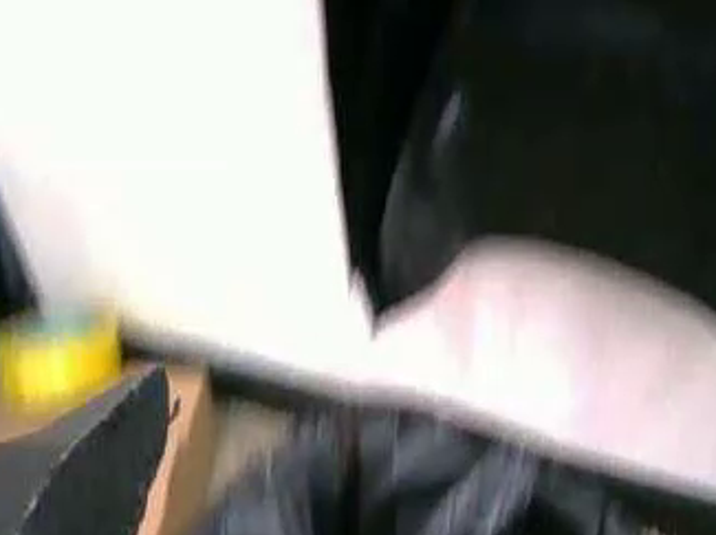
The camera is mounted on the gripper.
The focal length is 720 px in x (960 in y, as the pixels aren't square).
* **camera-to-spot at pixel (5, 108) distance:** 29.0 inches.
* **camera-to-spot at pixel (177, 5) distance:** 22.8 inches.
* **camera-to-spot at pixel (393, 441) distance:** 14.6 inches.
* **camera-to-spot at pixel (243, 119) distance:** 23.9 inches.
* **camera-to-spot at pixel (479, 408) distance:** 26.1 inches.
